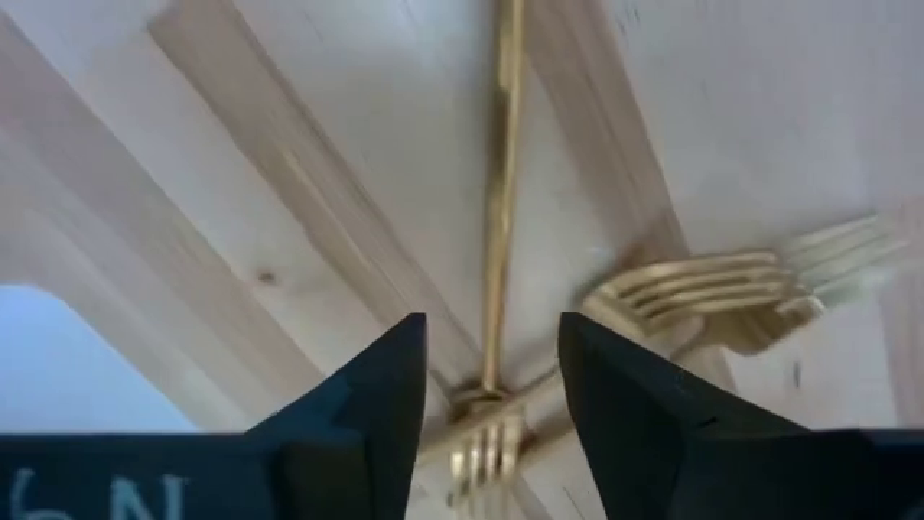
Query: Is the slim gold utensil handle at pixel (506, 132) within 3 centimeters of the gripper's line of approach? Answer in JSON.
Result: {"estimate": false}
